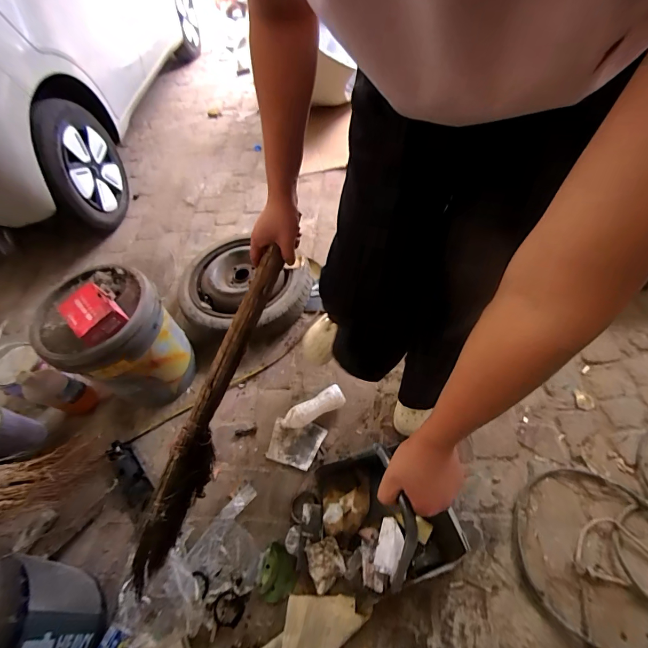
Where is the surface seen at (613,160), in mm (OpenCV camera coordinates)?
(151, -85, 184)

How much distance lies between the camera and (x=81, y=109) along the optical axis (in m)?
1.407

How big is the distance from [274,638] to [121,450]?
61.1 cm

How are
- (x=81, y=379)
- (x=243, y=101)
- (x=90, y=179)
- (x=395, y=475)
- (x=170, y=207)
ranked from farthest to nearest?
1. (x=243, y=101)
2. (x=170, y=207)
3. (x=90, y=179)
4. (x=81, y=379)
5. (x=395, y=475)

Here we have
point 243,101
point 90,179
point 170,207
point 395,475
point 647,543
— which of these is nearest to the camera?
point 395,475

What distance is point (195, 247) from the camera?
1.491m

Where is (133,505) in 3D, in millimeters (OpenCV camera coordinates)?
(-498, 475, 919)

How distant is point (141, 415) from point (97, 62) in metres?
1.687

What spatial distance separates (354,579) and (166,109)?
2729 millimetres

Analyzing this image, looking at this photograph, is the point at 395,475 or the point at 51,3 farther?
the point at 51,3

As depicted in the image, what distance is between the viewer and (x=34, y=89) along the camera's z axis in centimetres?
126.2

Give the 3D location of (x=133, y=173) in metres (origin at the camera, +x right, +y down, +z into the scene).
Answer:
(-0.984, -0.780, 1.821)

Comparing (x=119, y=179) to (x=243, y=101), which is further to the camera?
(x=243, y=101)

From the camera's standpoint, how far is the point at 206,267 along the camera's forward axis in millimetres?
1284

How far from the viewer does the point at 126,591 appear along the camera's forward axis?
2.458ft

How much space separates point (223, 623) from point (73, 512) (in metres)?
0.470

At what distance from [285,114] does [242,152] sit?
163.3 cm

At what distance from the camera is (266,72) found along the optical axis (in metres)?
0.433

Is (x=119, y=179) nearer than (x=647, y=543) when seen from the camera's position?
No

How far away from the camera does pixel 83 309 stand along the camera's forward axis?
2.699 ft

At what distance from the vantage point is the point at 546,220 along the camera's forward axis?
0.241m

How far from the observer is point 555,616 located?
71.7 centimetres

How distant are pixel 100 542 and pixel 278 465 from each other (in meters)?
0.494
